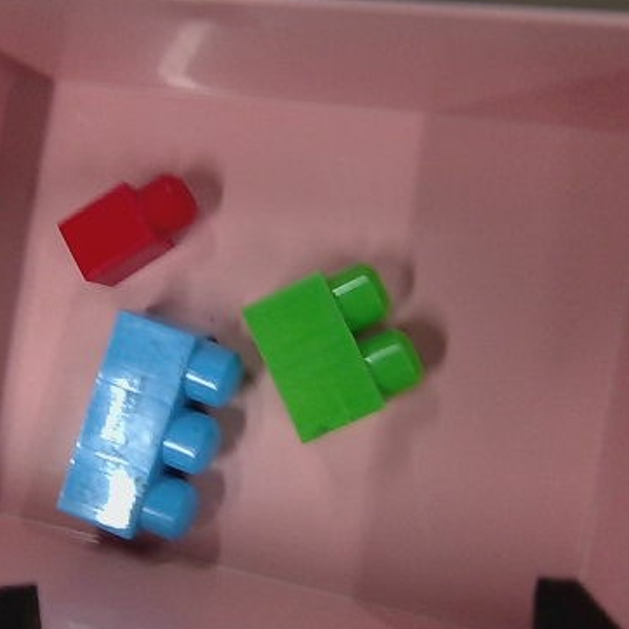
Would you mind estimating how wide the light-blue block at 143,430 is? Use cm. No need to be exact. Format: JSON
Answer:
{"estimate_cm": 6}
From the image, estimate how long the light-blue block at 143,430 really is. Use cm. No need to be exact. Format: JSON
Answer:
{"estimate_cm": 9}
